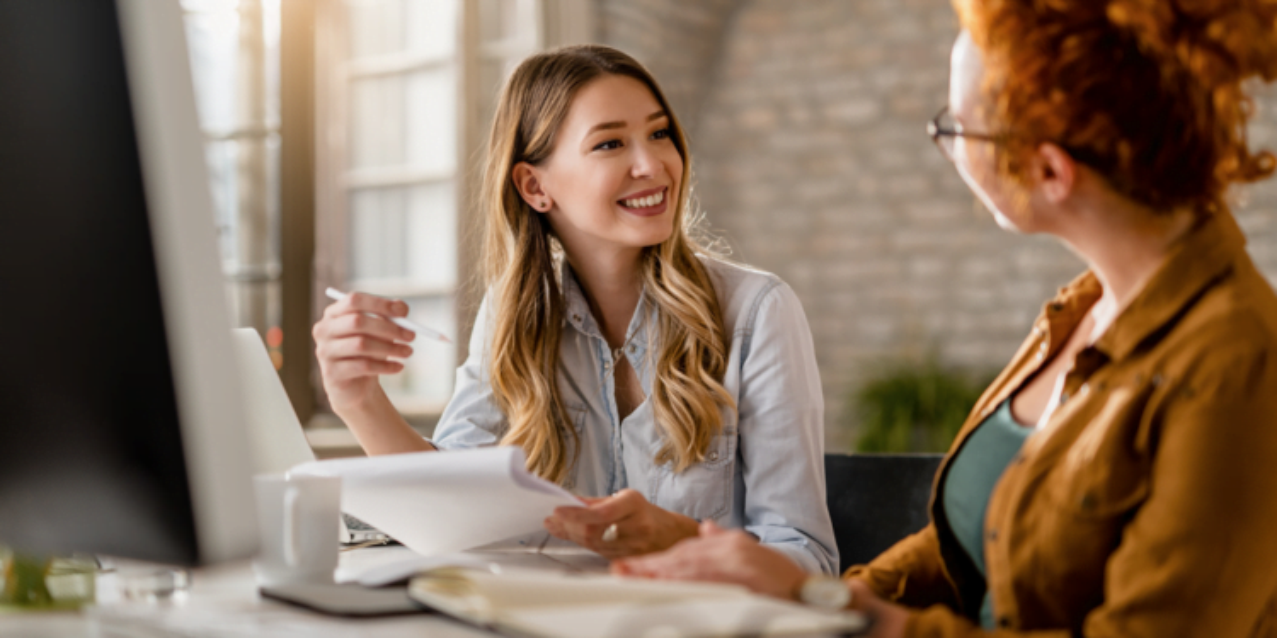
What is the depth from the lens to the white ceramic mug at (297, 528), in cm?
91.2
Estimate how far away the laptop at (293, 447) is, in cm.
136.3
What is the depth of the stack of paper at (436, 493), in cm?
96.7
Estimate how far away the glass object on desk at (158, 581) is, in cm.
87.6
